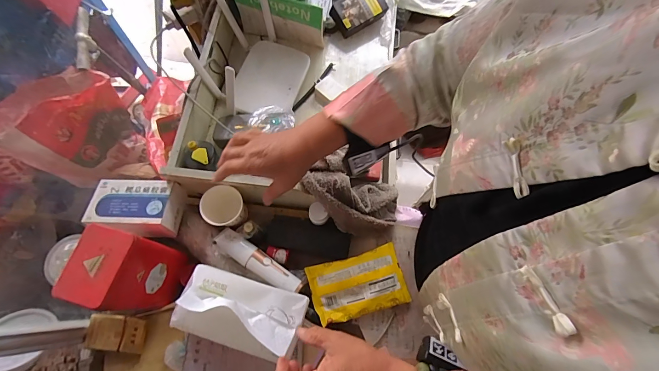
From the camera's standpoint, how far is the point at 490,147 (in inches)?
10.32

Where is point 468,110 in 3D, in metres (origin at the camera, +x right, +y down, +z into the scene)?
(0.139, -0.075, 0.321)

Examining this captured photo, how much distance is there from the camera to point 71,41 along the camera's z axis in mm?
935

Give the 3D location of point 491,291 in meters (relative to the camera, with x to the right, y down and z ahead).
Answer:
(0.127, 0.083, 0.253)

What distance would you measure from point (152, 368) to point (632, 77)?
2.203 ft

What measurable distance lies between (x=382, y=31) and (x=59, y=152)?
0.961 metres

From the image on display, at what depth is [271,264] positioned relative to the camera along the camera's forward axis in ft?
1.806

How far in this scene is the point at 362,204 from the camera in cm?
57.1

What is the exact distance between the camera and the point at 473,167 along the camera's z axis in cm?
27.9

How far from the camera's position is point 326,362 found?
366 mm

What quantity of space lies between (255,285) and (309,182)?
0.184 m

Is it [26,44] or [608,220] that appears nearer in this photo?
[608,220]

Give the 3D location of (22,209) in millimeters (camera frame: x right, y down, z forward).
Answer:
(-1137, 88, 1190)

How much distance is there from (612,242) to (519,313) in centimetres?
8.0

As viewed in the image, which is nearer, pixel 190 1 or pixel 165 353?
pixel 165 353

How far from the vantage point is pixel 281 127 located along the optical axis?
0.610 m

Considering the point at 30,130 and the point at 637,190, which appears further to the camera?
the point at 30,130

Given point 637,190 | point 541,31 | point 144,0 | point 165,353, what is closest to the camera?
point 637,190

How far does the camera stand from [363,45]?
2.534 feet

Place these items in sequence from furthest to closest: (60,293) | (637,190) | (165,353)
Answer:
(165,353)
(60,293)
(637,190)

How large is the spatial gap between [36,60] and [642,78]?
127.3cm

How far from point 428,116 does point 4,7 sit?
1018mm

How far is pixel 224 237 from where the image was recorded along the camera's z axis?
57.0cm
